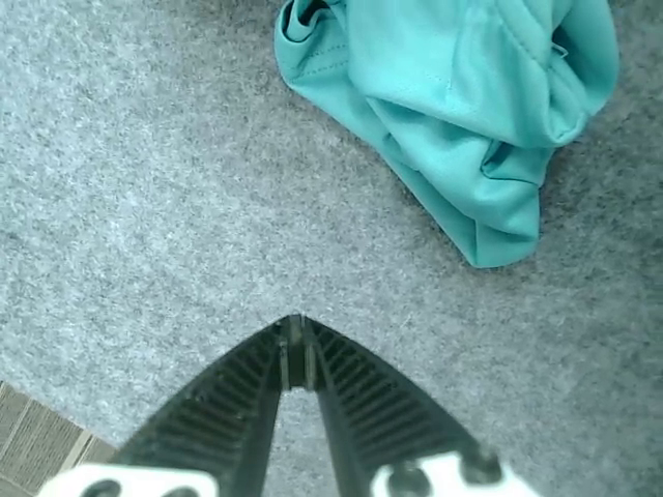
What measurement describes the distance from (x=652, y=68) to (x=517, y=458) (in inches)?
7.34

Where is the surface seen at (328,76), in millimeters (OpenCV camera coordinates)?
(0, -71, 191)

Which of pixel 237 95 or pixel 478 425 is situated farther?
pixel 478 425

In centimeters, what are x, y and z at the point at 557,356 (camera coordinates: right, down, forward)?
(10.8, 5.1, 22.3)

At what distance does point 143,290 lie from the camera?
9.15 inches

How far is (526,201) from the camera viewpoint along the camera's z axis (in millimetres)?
181

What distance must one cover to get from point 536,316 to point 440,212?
69mm

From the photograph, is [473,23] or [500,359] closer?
[473,23]

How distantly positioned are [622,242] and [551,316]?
1.75 inches

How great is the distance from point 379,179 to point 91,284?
0.15m

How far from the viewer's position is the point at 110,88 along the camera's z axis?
0.692 feet

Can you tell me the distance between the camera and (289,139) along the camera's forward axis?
0.21 meters

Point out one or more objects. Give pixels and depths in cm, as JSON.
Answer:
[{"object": "teal shirt", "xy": [456, 104], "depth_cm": 16.5}]

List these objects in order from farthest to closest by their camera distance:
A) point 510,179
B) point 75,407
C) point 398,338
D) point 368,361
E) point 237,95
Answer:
point 75,407, point 398,338, point 237,95, point 510,179, point 368,361

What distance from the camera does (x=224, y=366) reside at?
10.8 cm

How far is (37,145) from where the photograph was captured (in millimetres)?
220

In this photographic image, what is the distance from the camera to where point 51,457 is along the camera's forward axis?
1.10 metres

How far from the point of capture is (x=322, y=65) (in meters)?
0.19
